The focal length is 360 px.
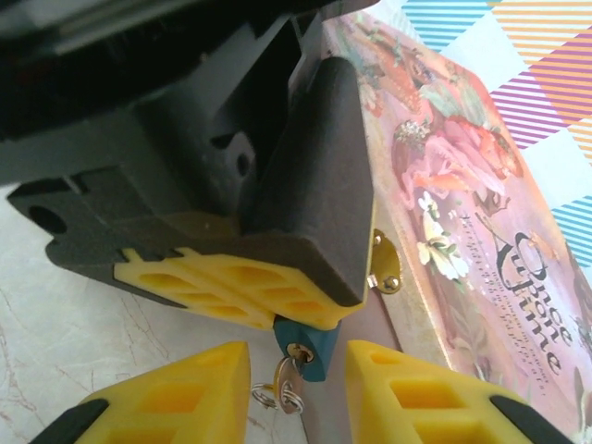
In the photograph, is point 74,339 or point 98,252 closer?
point 98,252

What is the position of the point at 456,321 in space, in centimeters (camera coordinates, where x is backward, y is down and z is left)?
(-12.2, 3.3, -5.6)

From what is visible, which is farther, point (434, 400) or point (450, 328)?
point (450, 328)

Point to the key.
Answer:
(289, 377)

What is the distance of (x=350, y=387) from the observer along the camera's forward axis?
3.46 inches

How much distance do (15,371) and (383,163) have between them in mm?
143

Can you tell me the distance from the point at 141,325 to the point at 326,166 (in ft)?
0.382

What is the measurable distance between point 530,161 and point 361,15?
41.1cm

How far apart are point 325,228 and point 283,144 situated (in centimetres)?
1.7

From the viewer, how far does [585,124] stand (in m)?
0.431

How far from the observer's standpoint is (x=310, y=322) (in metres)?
0.087

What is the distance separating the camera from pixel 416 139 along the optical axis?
0.161m

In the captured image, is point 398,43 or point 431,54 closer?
point 398,43

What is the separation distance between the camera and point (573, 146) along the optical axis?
445 mm

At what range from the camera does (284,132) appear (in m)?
0.066

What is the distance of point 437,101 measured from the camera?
195 mm

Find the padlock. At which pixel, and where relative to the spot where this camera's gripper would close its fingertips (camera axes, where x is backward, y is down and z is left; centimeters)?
(314, 351), offset (-0.1, -0.2, -0.4)

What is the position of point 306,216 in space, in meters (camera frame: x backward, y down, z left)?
(-0.052, -0.001, -0.002)
